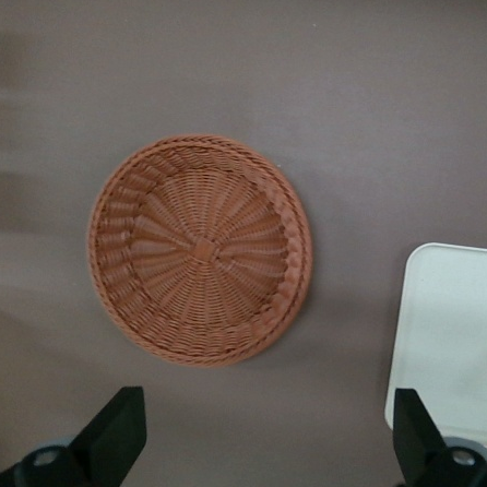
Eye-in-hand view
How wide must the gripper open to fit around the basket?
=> About 0.289m
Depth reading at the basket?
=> About 0.568m
